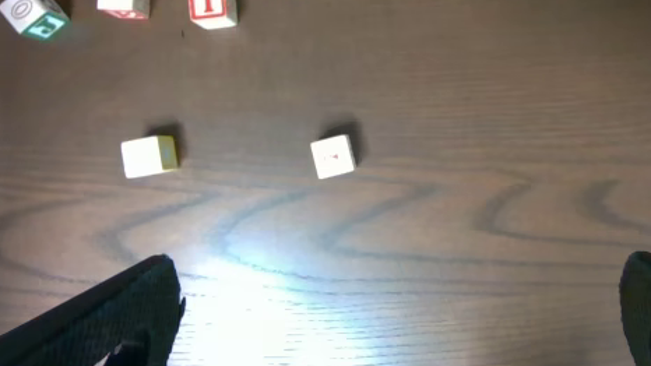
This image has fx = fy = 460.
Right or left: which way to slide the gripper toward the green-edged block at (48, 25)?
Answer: Easy: left.
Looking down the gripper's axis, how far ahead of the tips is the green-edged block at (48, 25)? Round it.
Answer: Still 32cm.
